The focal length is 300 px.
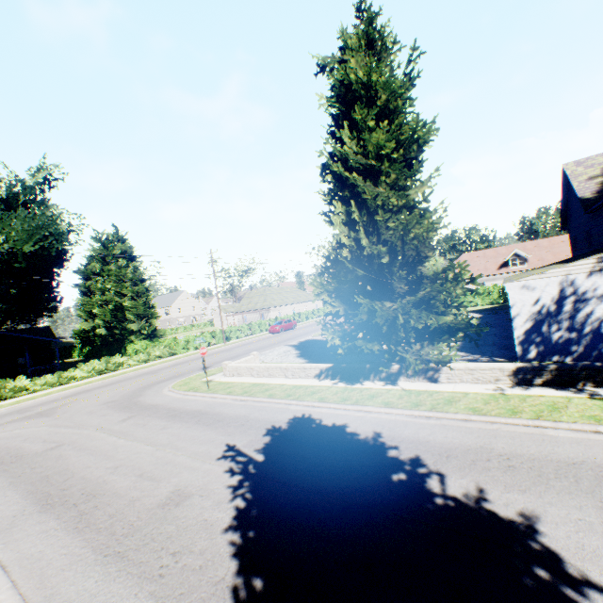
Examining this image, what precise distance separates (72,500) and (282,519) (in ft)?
18.9

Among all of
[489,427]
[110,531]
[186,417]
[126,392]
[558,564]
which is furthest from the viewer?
[126,392]

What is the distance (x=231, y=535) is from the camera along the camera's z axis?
18.4 ft

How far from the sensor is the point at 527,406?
28.7 ft

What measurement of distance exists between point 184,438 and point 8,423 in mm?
12659

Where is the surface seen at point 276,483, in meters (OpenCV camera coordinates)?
(-0.58, 4.24, 7.02)

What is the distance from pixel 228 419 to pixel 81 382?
20.0 m

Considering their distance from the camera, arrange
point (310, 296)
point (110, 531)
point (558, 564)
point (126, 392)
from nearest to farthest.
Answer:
point (558, 564)
point (110, 531)
point (126, 392)
point (310, 296)

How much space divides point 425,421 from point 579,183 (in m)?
22.6

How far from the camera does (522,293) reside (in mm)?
12992

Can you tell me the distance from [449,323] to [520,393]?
3.42 m

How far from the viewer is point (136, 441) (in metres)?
10.8

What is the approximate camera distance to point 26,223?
70.8 feet

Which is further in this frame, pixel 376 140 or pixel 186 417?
pixel 186 417

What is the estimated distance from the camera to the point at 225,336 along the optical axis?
38.9 meters

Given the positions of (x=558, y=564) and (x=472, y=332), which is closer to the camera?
(x=558, y=564)

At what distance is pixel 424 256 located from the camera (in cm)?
1249

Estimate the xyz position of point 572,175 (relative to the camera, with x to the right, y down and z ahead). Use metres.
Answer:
(19.43, -9.02, 21.62)

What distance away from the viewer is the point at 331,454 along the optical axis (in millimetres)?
7938

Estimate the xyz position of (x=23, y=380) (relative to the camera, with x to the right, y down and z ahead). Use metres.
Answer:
(-21.46, 6.06, 23.23)

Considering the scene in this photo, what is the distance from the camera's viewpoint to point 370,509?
18.9ft

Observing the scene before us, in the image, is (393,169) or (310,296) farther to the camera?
(310,296)

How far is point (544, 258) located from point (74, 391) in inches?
2336
